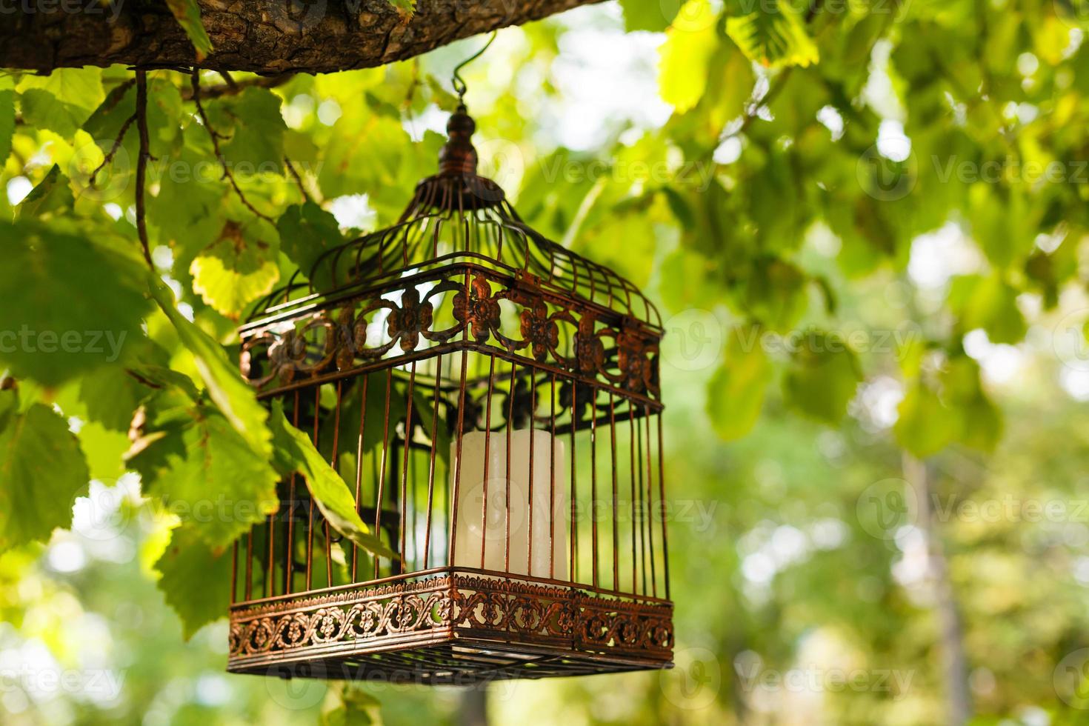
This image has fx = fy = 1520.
### Please tell me the depth of the surface at (235,475) as seen from the camera. Measure in cm.
About 85.9 centimetres.

### Tell me the distance between the camera and the surface at (539,506). Measure in cm.
It's 101.3 centimetres away.

### How much distance separates the camera from the vintage metal birdcage near (460,456) (cm)?
Maybe 99.4 centimetres.

### Check whether the distance from the camera to the cage base is below 200 centimetres.
yes

### Now determine: the surface at (11,343) or the vertical wire bar near (458,463), which is farther from the camera?
I'd go with the vertical wire bar near (458,463).

### How much distance lies between the vertical wire bar near (458,463) and the cage base near (450,631), point to point (cm)?
roughly 10.2 centimetres

